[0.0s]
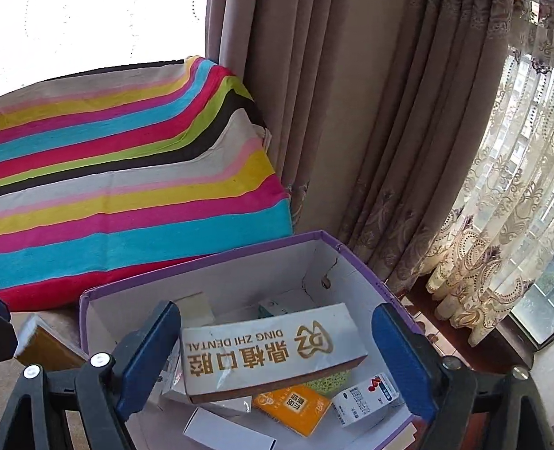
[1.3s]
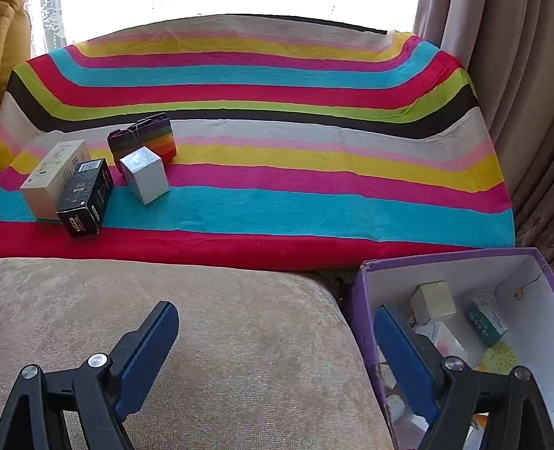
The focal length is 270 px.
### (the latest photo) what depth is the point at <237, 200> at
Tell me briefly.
Roughly 28.0cm.

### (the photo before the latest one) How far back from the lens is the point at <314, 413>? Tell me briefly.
Around 24.0cm.

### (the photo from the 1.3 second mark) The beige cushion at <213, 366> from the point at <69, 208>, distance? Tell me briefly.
Best guess: 21.1cm.

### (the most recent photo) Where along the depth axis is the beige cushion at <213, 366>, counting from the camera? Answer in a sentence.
It's about 11.0cm away.

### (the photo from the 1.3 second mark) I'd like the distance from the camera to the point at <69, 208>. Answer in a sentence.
The point at <69, 208> sits about 20.6cm away.

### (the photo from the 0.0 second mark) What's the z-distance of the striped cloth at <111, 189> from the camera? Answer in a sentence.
It's 36.4cm away.

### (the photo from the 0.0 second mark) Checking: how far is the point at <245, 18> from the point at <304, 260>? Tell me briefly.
Straight line: 44.5cm.

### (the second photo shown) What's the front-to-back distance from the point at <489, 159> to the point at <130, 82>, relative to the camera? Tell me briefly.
16.5cm farther.

